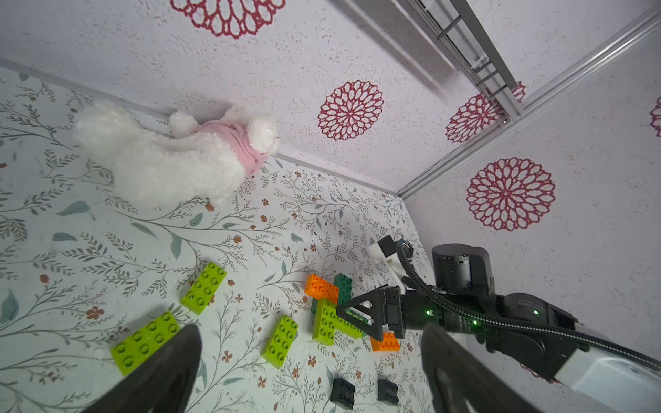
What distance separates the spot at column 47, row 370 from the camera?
Approx. 0.234 metres

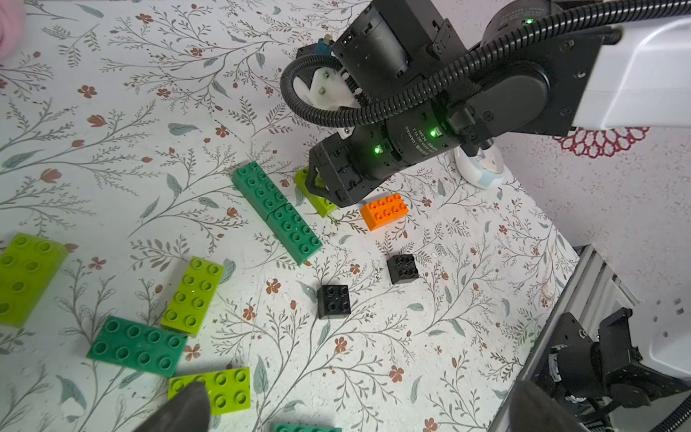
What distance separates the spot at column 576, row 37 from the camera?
Approx. 0.179 metres

